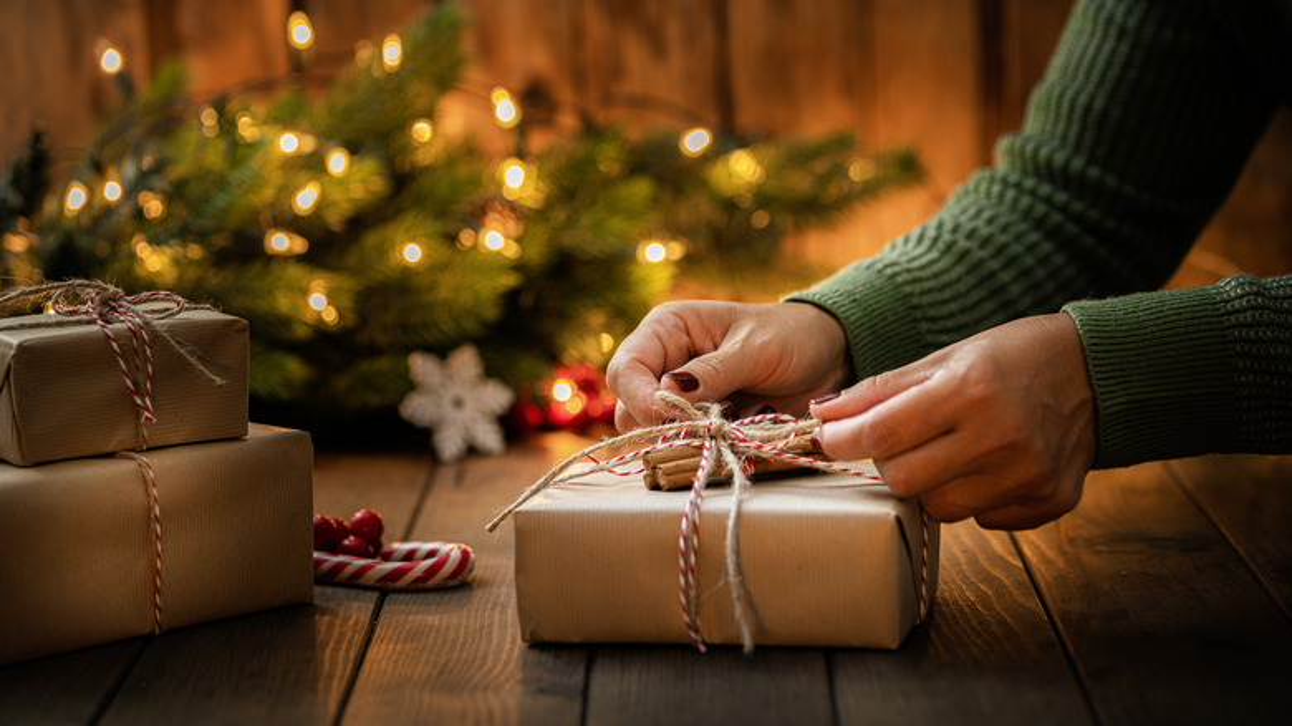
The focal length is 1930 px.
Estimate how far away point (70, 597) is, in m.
0.899
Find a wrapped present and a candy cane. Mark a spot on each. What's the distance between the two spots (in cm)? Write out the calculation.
Wrapped present: pixel (723, 552), depth ~ 87.4 cm
Candy cane: pixel (401, 571), depth ~ 98.3 cm
Gap across the image ~ 16.0 cm
Depth gap = 98.3 - 87.4 = 10.9 cm
Straight-line distance = sqrt(gap across the image**2 + depth gap**2) = sqrt(16.0**2 + 10.9**2) = 19.4 cm
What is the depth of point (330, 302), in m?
1.373
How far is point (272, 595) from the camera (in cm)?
95.5
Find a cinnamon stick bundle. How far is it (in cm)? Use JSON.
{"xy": [689, 461], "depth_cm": 91.2}
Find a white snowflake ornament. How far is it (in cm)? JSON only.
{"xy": [456, 403], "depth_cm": 141.1}
